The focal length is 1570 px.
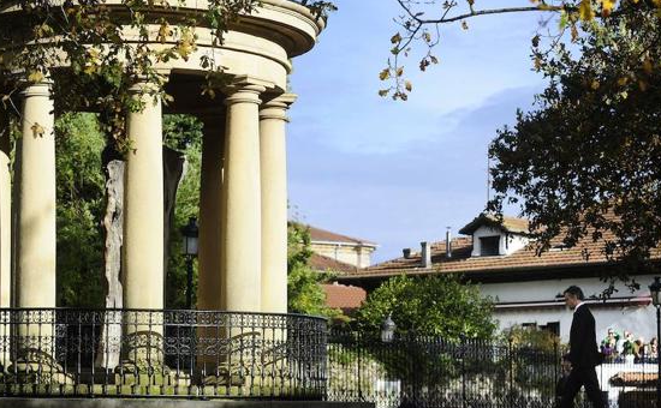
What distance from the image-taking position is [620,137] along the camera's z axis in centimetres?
2801

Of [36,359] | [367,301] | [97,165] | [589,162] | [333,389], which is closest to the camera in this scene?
[36,359]

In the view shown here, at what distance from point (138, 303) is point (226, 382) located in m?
1.89

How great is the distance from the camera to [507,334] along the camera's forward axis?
181ft

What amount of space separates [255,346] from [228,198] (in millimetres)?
2712

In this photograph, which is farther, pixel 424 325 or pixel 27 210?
pixel 424 325

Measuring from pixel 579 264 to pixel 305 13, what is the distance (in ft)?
138

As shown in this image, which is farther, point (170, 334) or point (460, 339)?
point (460, 339)

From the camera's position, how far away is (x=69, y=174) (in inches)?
1789

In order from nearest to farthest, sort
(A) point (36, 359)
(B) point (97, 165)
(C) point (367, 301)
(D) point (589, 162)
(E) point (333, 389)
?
(A) point (36, 359)
(D) point (589, 162)
(E) point (333, 389)
(B) point (97, 165)
(C) point (367, 301)

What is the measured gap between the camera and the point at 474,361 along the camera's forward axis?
131ft

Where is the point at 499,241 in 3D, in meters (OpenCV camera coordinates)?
(7.84, 1.76, 73.05)

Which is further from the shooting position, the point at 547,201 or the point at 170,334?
the point at 547,201

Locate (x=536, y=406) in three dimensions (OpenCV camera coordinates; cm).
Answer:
(532, 523, 4058)

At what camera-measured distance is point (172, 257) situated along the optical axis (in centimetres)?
4400

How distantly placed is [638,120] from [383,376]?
511 inches

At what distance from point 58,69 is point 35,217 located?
3.20 m

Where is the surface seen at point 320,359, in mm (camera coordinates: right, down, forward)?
(-170, 2590, 26147)

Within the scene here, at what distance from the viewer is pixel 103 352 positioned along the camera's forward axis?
80.6 ft

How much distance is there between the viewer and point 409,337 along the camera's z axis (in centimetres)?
3903

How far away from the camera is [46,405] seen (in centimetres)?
2306

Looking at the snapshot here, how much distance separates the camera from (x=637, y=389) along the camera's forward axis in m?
48.9

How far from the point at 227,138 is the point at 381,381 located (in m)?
13.6
